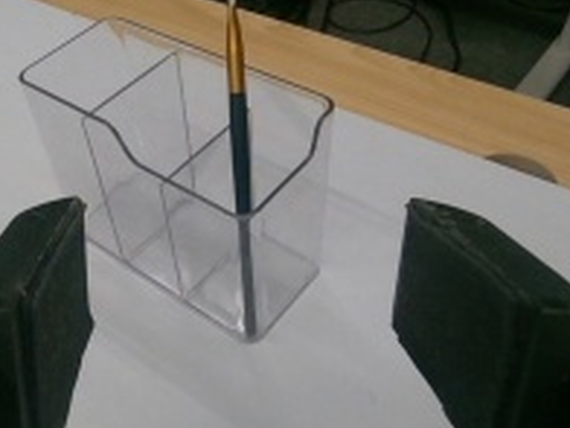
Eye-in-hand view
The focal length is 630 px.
**Which object, the paintbrush at [239, 158] or pixel [59, 30], has more distance to the camera?**
Pixel [59, 30], it's more distant.

**Give the depth of pixel [146, 318] relative to the camera.**
Around 303 mm.

**What is the distance between the camera and pixel [522, 278]?**
The depth is 82 mm.

**What's the camera's distance to pixel [562, 13]?**
I'd say 1852 mm.

**Say the depth of pixel [263, 112].**
I'd say 275 mm.

**Depth reading at pixel [88, 420]?**
265 mm from the camera.

